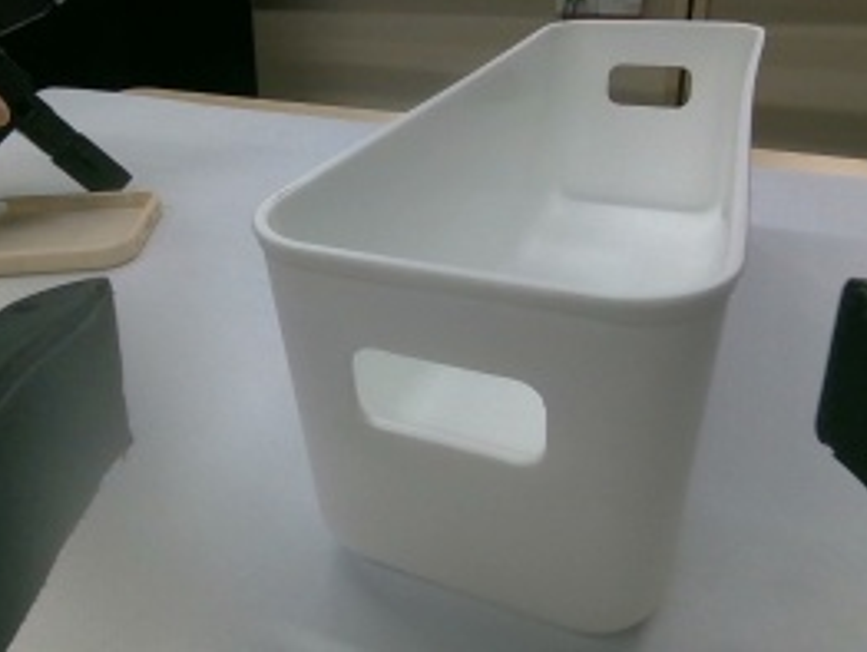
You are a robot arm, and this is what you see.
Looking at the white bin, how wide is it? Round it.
9 centimeters
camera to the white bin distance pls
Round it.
12 centimeters
